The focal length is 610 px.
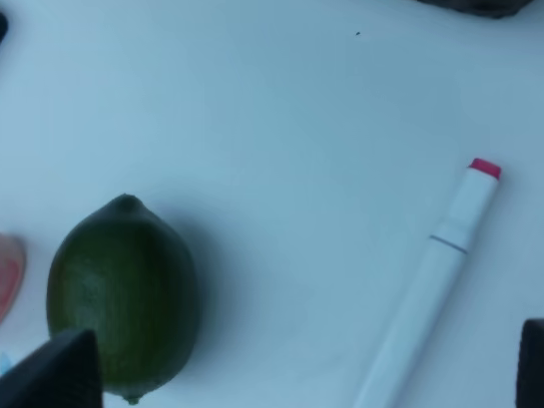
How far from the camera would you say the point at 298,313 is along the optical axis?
0.256 meters

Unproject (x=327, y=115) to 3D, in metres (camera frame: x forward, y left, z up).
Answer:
(0.274, -0.025, 0.040)

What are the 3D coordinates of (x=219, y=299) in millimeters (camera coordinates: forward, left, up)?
(266, 23, -42)

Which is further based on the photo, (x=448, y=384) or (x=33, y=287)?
(x=33, y=287)

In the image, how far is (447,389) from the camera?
236 mm

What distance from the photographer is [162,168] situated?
286 mm

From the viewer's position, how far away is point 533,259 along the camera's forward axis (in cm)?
24.0

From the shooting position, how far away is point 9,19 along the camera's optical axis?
0.324 metres

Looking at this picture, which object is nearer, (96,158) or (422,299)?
(422,299)

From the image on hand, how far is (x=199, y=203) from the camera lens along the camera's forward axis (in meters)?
0.278

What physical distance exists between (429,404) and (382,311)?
0.128 feet

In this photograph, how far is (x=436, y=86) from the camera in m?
0.266

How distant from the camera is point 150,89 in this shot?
29.6 cm

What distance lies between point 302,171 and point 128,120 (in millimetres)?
90

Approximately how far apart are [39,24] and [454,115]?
0.700ft

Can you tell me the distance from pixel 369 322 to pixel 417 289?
2.4 cm
